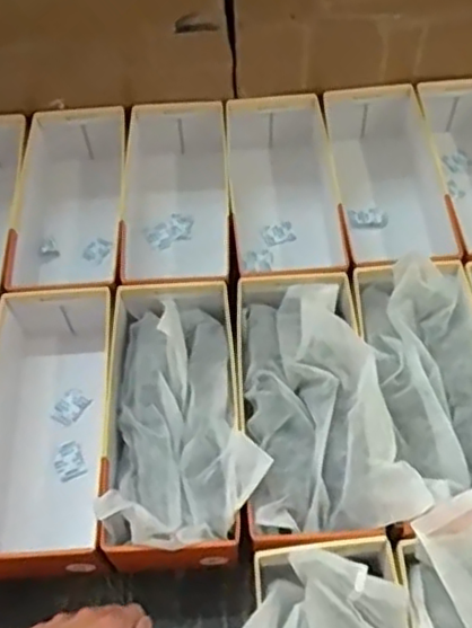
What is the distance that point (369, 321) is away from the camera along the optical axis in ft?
2.559

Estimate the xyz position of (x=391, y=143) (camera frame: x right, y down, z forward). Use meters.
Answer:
(0.225, -0.248, 1.034)

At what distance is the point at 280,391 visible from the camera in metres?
0.724

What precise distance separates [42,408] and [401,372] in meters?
0.398

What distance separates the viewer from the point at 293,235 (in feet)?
3.081

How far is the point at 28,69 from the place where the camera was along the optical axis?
0.949 meters

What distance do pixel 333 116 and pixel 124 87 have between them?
31.5cm

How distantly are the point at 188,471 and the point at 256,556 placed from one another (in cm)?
9.8

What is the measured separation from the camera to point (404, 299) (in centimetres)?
77.3

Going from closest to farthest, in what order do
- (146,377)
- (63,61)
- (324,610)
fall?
(324,610), (146,377), (63,61)

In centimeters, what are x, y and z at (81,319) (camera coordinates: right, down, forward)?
(-18.5, 0.6, 86.9)

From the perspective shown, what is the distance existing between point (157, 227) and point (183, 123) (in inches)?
5.93

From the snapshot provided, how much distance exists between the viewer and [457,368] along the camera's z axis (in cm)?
73.5

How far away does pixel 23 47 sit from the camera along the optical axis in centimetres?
90.2

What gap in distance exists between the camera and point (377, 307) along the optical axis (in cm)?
78.8

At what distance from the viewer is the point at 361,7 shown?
84.3 centimetres

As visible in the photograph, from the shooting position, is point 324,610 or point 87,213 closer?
point 324,610

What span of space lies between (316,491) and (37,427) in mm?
323

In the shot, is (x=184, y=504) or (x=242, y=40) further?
(x=242, y=40)

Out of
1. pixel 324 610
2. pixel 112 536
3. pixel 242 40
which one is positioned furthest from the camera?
pixel 242 40

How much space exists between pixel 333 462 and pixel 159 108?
1.709 ft

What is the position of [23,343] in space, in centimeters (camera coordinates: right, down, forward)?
(-25.8, 3.5, 87.9)

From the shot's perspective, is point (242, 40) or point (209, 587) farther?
point (242, 40)
